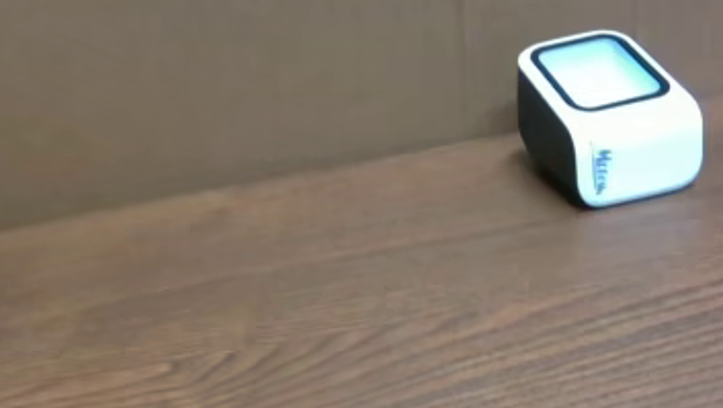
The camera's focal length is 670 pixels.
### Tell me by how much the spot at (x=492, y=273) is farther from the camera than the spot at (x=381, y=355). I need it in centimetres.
6.2

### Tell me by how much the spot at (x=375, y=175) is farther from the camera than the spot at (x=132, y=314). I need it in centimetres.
15.5

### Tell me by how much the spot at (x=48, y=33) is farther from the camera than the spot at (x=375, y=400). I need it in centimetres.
22.2

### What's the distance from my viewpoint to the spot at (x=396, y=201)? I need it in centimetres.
54.7

